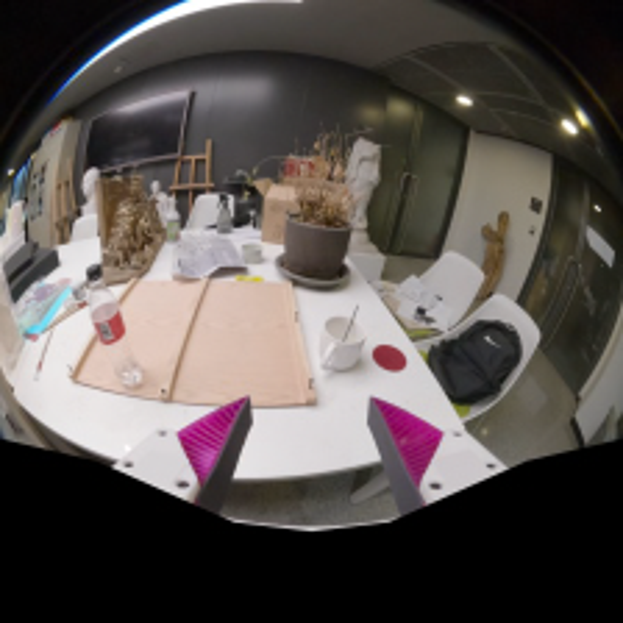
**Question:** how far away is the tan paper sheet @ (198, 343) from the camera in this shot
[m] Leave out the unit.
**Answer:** 0.503

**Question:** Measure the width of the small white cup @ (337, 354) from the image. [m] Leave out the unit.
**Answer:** 0.082

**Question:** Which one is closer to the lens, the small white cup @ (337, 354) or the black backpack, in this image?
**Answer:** small white cup

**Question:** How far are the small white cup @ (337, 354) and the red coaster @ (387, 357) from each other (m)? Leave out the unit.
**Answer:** 0.162

